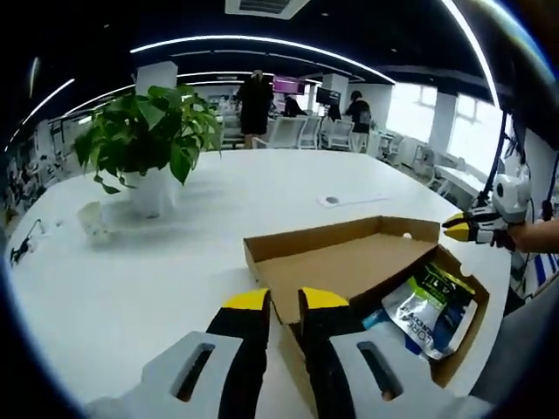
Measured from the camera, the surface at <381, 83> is 178 in away.
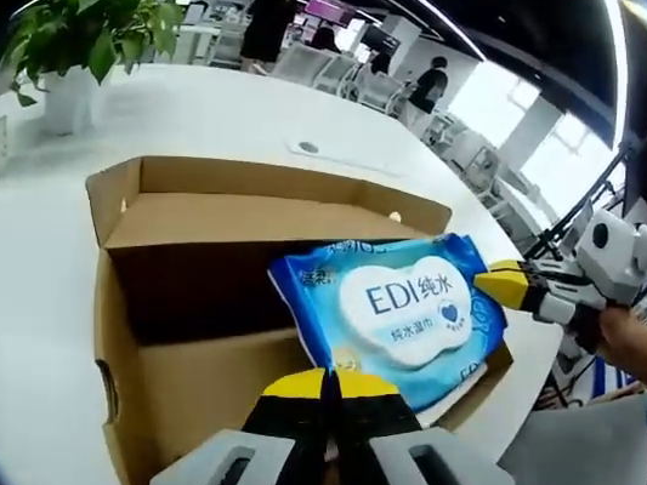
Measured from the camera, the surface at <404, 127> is 42 in away.
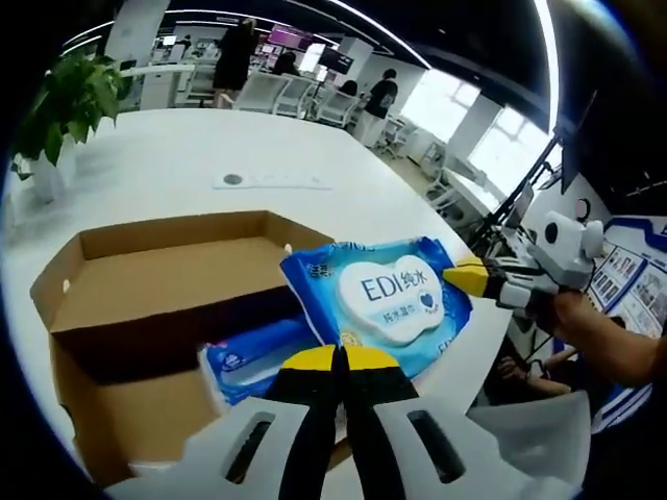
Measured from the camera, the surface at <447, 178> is 81 in away.
